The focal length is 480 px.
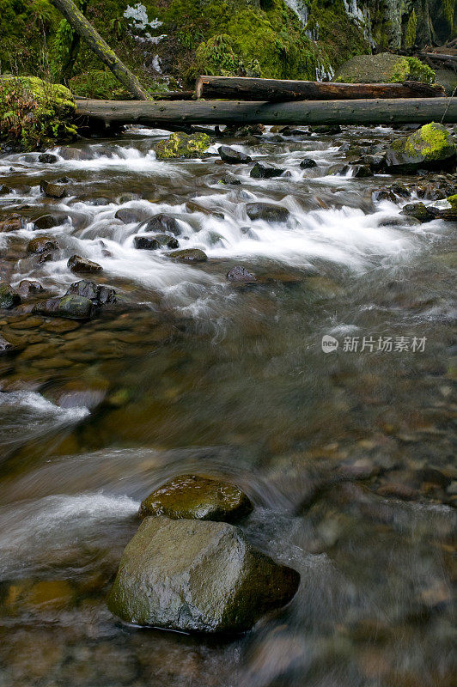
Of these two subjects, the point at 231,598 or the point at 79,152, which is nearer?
the point at 231,598

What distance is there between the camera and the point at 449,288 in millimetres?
5055

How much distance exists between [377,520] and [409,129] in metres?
15.6

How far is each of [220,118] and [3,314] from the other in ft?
29.8

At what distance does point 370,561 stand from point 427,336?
2.53 meters

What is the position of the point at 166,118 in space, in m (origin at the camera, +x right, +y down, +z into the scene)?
(-1.55, -5.59, 11.85)

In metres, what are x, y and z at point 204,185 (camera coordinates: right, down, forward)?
(-0.43, -2.86, 8.59)

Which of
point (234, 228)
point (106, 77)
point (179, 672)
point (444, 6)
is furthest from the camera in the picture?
point (444, 6)

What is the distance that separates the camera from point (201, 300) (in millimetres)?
5000

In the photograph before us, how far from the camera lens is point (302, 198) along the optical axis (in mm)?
7953

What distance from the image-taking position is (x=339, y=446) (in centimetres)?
283

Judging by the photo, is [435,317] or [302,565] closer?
[302,565]

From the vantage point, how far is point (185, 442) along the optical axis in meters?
2.95

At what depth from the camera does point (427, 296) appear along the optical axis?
4930mm

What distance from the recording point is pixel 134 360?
3.82 metres

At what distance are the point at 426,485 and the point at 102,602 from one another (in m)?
1.69

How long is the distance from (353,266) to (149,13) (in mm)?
17397

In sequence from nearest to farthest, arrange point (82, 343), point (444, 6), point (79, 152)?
1. point (82, 343)
2. point (79, 152)
3. point (444, 6)

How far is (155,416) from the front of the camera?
3.19 meters

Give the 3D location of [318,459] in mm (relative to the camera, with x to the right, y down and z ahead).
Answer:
(518, 672, 2748)

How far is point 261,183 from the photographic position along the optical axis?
29.6ft

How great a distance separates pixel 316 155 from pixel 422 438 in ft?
33.0

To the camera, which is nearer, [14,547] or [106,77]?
[14,547]
